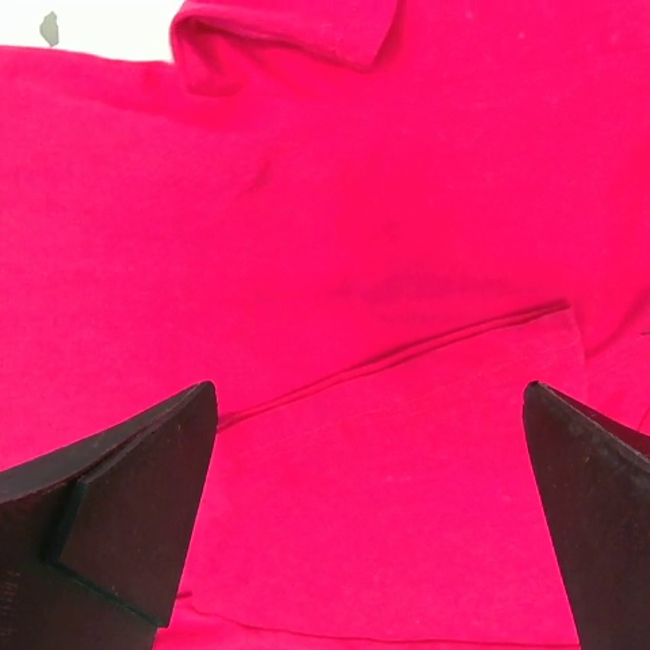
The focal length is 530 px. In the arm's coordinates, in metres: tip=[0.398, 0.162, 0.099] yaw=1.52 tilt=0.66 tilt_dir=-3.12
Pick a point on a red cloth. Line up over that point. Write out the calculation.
Red cloth: pixel (373, 215)
Where the gripper would land: (380, 331)
Gap right in the image ≈ -0.003 m
Gap up in the image ≈ 0.049 m
Image right, in the arm's axes = (cos(yaw), sin(yaw)) = (cos(1.52), sin(1.52)) = (0.051, 0.999)
Image up, in the arm's axes = (-sin(yaw), cos(yaw)) = (-0.999, 0.051)
Move = gap right * image right + gap up * image up = -0.003 * (0.051, 0.999) + 0.049 * (-0.999, 0.051) = (-0.049, 0.000) m
Target = tip + move = (0.398, 0.162) + (-0.049, 0.000) = (0.349, 0.162) m
Length of the move = sqrt((-0.049)^2 + 0.000^2) = 0.049 m
Lined up before moving (within 0.02 m)? 0.049 >= 0.02, so no
